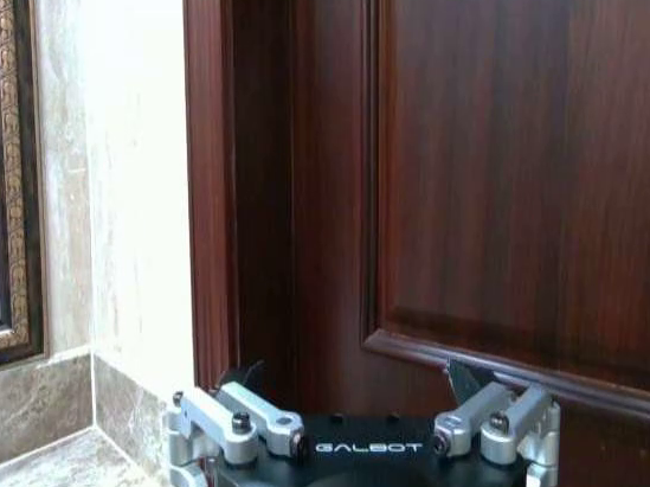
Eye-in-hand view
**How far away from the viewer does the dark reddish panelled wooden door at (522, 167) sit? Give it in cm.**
35.8

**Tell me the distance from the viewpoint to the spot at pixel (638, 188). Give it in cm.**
30.2

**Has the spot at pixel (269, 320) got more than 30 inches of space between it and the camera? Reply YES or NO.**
NO

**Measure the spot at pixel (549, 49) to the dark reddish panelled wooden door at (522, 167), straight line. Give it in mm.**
81

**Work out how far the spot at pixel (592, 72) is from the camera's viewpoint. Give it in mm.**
318

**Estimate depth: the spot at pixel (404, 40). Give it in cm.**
43.0

